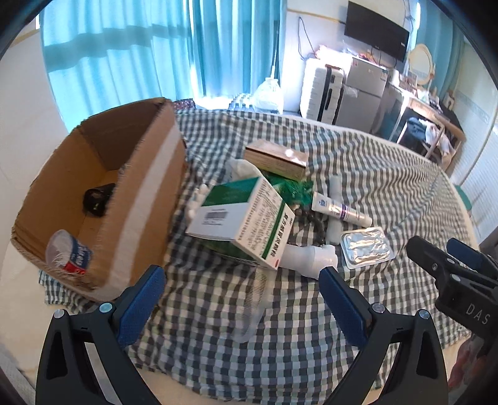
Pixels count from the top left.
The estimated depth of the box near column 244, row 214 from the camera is 18.0 cm.
